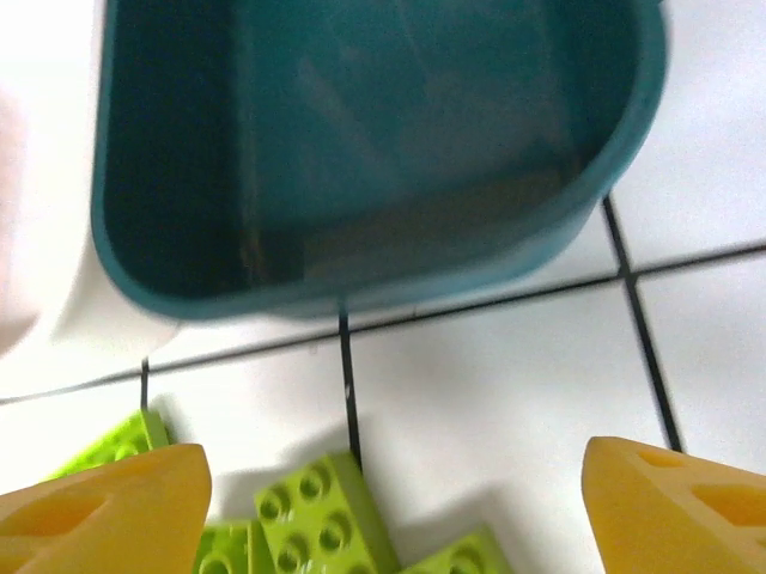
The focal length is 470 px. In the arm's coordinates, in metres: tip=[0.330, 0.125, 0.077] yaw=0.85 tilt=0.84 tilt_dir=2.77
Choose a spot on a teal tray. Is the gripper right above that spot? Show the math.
Teal tray: at (306, 158)
Going straight down, the gripper lands at: (466, 455)
Error right in the image ≈ -0.059 m
Error up in the image ≈ 0.120 m
Image right, in the arm's axes = (cos(yaw), sin(yaw)) = (cos(0.85), sin(0.85)) = (0.660, 0.751)
Image up, in the arm's axes = (-sin(yaw), cos(yaw)) = (-0.751, 0.660)
Move = error right × image right + error up × image up = -0.059 × (0.660, 0.751) + 0.120 × (-0.751, 0.660) = (-0.129, 0.035) m
Target = tip + move = (0.330, 0.125) + (-0.129, 0.035) = (0.201, 0.160) m
Length of the move = √((-0.129)² + 0.035²) = 0.134 m
Lined up (within 0.02 m)? 0.134 ≥ 0.02, so no
